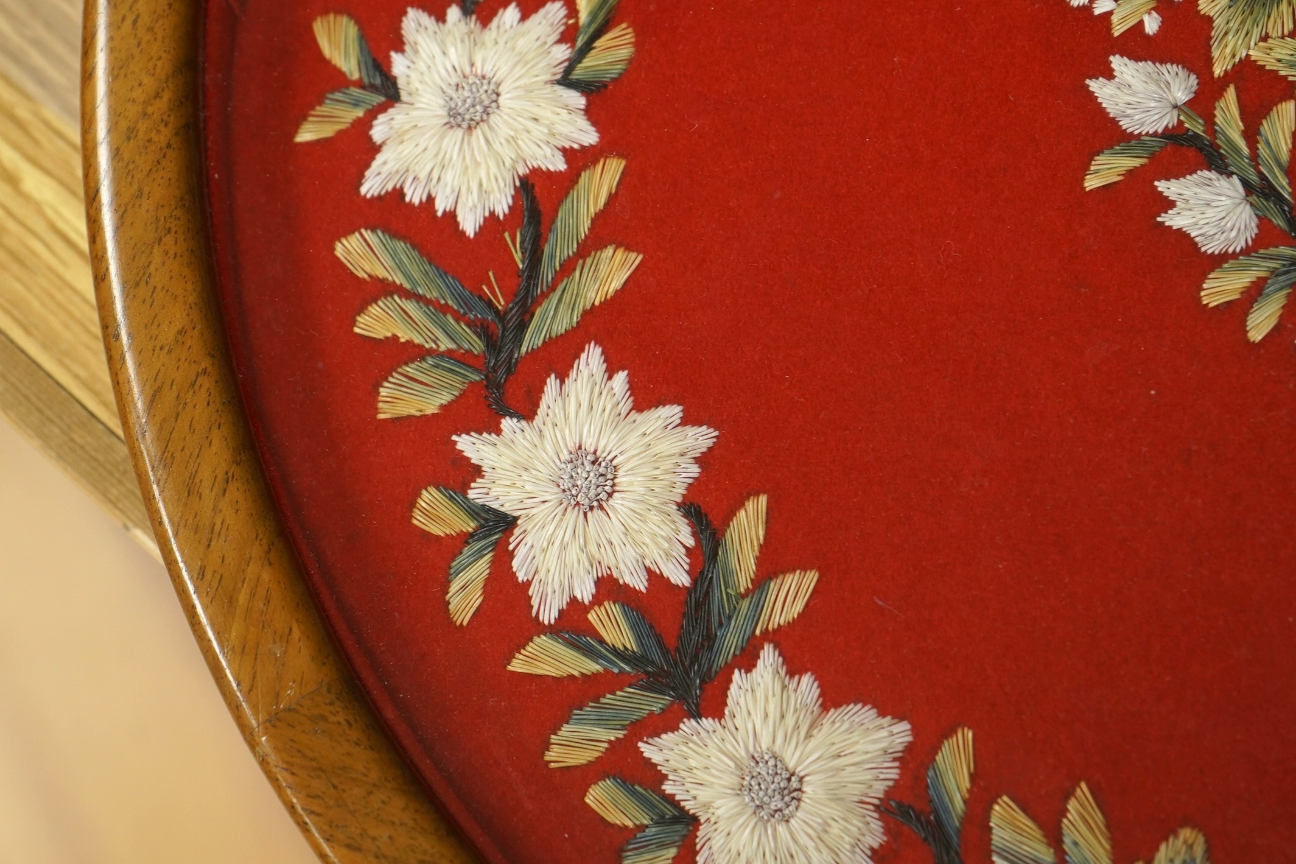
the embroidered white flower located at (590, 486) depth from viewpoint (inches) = 11.6
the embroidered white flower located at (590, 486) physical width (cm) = 4.5
